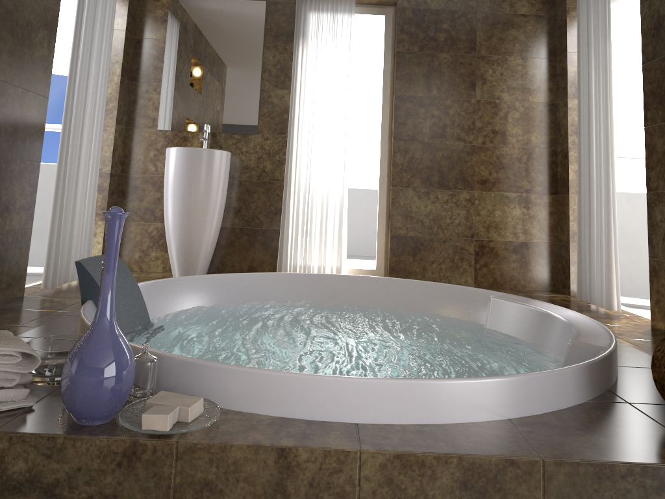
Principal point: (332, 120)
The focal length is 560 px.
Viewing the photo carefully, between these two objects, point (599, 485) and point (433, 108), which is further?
point (433, 108)

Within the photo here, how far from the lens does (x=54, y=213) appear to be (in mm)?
3171

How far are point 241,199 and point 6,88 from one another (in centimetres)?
192

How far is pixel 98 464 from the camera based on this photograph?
3.33ft

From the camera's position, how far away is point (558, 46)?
14.5 ft

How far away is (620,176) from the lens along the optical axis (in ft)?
13.1

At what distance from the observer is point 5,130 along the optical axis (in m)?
2.74

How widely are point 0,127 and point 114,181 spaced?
1530 millimetres

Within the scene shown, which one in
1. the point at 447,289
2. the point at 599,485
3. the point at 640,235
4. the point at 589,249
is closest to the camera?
the point at 599,485

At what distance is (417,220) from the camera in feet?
13.9

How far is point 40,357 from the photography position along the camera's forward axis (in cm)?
128

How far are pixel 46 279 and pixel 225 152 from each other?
4.50 ft

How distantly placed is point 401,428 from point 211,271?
10.7 feet

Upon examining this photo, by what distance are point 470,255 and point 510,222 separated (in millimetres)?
394

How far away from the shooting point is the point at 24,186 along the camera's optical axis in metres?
2.93

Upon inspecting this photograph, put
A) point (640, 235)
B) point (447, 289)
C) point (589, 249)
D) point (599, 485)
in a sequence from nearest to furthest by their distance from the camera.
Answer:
point (599, 485) → point (447, 289) → point (589, 249) → point (640, 235)

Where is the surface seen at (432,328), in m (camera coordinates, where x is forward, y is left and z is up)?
(2.32, -0.42, -0.86)

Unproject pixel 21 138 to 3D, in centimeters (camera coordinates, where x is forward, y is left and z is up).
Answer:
(289, 160, -9)

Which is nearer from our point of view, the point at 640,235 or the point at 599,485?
the point at 599,485

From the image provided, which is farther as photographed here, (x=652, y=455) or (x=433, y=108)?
(x=433, y=108)

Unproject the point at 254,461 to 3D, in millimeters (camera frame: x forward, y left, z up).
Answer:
(1017, 142, -618)

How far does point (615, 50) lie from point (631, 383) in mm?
3146

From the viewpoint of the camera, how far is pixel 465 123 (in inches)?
171
